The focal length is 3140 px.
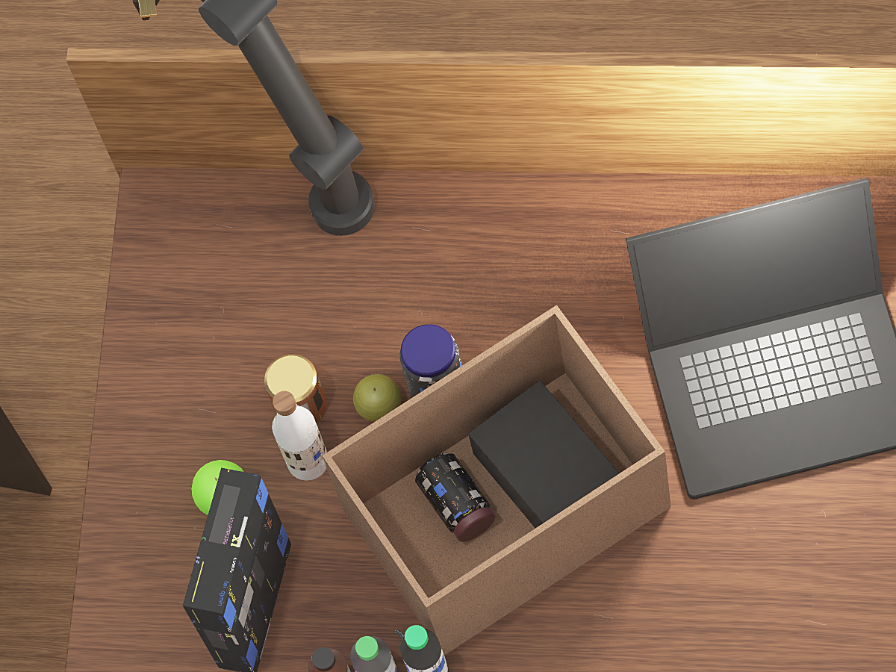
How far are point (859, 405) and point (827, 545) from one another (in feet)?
0.68

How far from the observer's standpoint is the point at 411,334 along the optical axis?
435.1 cm

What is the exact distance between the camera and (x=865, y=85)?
4274 mm

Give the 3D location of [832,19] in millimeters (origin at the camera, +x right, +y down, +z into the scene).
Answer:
(674, -556, 5500)

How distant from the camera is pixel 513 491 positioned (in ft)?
14.22

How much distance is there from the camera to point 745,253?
4360mm

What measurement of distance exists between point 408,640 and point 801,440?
0.64 metres

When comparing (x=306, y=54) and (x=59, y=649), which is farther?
(x=59, y=649)

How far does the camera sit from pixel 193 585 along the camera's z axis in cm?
409.5

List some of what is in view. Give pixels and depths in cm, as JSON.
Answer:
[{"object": "box", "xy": [237, 571], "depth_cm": 411.9}, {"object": "can", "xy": [296, 383], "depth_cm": 438.0}]

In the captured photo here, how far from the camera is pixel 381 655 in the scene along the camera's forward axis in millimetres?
4222

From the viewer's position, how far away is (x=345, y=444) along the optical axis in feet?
13.84

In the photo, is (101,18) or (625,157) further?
(101,18)

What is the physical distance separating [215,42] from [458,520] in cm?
155.6

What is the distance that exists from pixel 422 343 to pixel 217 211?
45.4 cm

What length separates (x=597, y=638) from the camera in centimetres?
430.8

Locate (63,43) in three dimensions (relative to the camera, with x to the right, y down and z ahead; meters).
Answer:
(-0.692, -0.526, 5.636)
